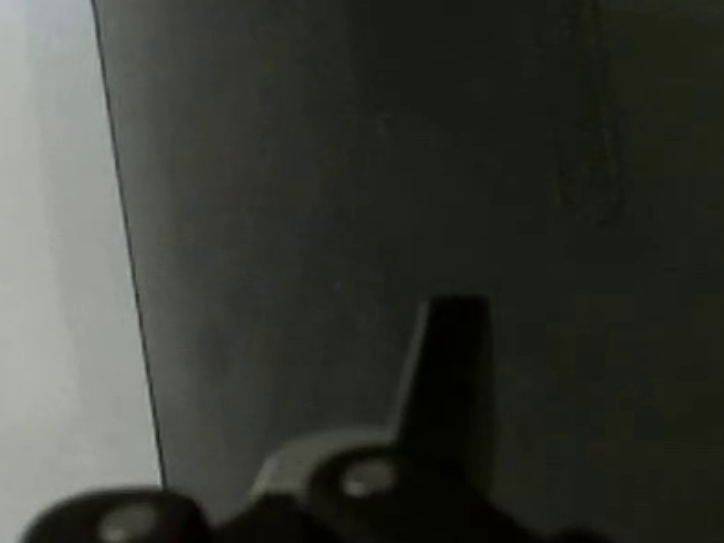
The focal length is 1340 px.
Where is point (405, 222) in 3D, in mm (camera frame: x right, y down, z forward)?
(9, -10, 270)

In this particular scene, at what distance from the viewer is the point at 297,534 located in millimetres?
116

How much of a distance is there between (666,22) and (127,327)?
0.330 m

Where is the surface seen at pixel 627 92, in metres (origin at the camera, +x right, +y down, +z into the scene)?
(0.044, -0.030, 0.219)

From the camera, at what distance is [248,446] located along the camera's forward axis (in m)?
0.345

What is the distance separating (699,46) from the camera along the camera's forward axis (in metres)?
0.206

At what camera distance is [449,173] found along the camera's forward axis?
0.841 ft

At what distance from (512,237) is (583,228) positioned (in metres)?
0.018

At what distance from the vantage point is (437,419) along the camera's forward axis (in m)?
0.129

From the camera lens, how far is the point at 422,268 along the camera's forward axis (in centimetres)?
26.8

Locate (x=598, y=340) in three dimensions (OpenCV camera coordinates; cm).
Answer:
(4.2, 1.2, 23.4)

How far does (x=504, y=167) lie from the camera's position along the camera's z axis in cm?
24.4

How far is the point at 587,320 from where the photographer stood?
235mm

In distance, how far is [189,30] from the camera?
13.80 inches

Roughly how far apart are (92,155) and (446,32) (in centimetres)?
28.1
